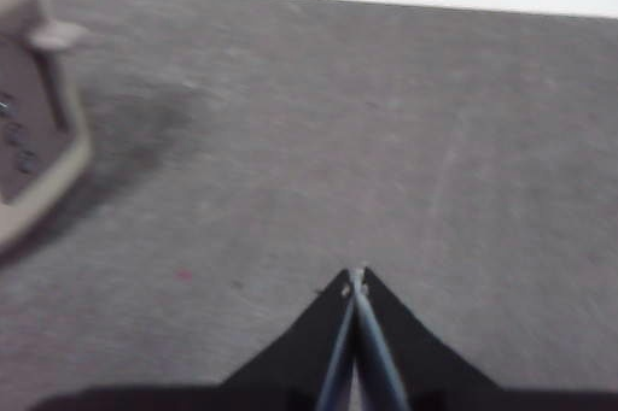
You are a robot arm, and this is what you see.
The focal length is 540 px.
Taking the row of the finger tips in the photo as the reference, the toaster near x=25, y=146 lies above it.
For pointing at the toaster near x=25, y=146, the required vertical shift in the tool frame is down.
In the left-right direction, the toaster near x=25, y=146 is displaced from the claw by 8.0 in left.
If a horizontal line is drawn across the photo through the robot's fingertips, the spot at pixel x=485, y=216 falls above it.
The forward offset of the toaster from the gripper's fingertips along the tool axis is 8.5 in.
